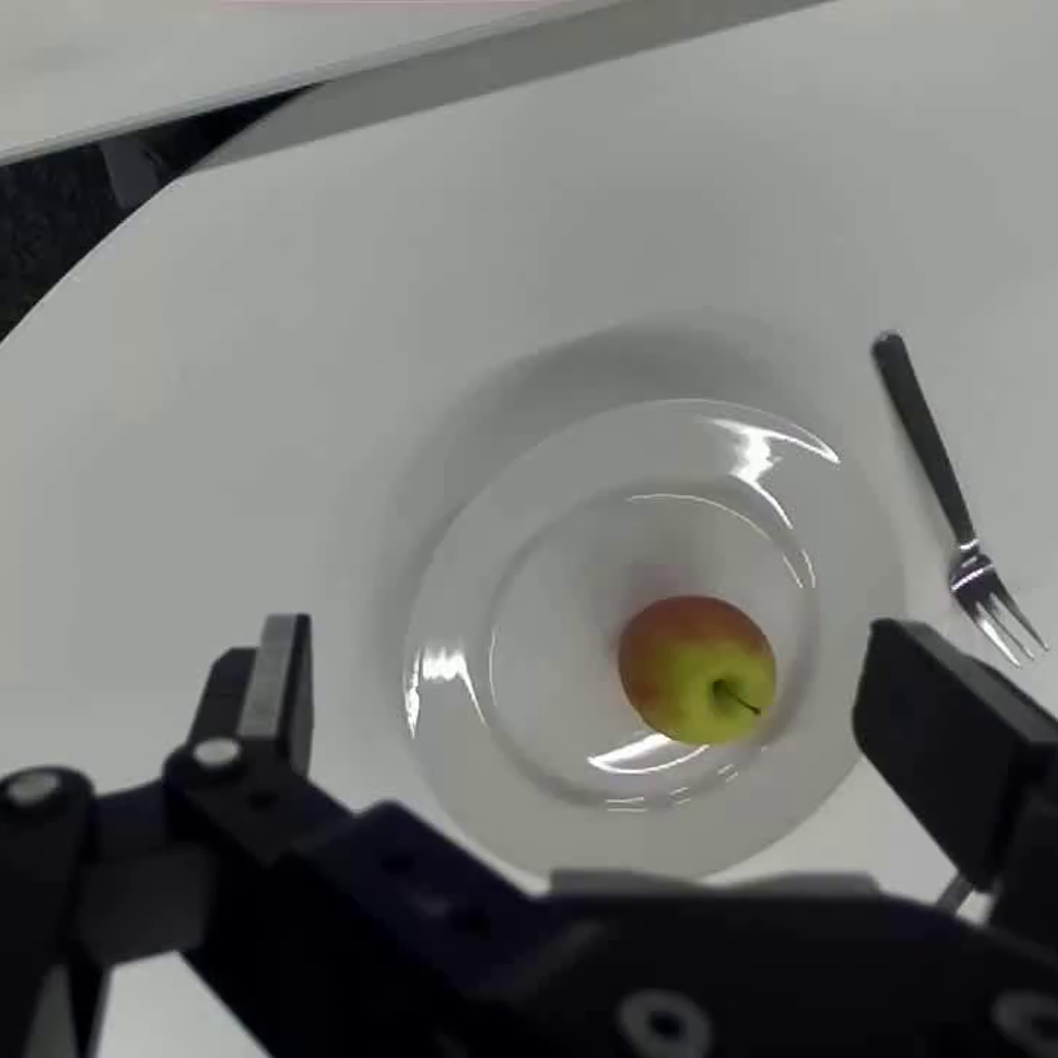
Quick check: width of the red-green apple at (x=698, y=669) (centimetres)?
6.8 cm wide.
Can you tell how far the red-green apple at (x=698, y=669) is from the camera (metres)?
Maybe 0.435 m.
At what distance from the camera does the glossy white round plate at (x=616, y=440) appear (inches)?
Estimated at 18.0 in.
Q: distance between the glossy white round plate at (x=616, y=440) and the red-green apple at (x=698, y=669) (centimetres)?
Around 10.8 cm.
